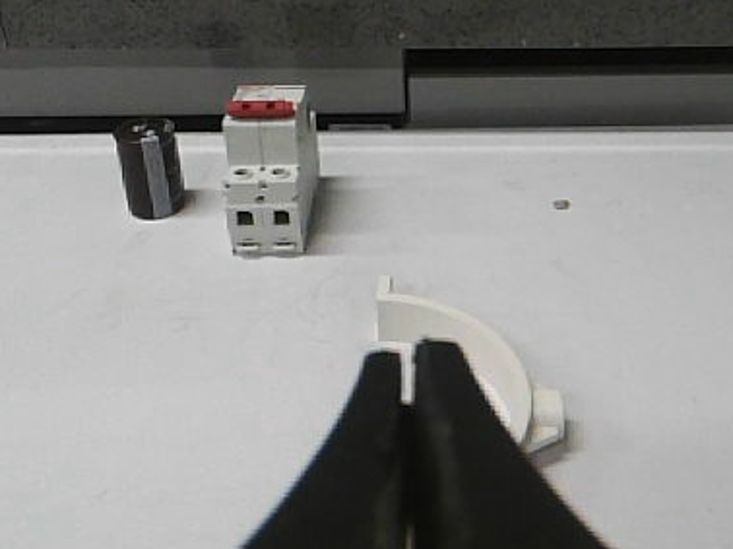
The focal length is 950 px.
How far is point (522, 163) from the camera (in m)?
0.542
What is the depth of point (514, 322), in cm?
41.7
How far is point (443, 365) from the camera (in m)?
0.108
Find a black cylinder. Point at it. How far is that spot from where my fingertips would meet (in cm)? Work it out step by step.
Where the fingertips would meet: at (435, 422), depth ≈ 11.7 cm
Black cylinder: at (148, 152), depth ≈ 47.9 cm
Forward = object depth - fingertip depth = 47.9 - 11.7 = 36.2 cm
Right of the fingertips ≈ -13.4 cm
Down from the fingertips ≈ -3.6 cm
Distance = √(forward² + right² + down²) = √(36.2² + (-13.4)² + (-3.6)²) = 38.8 cm
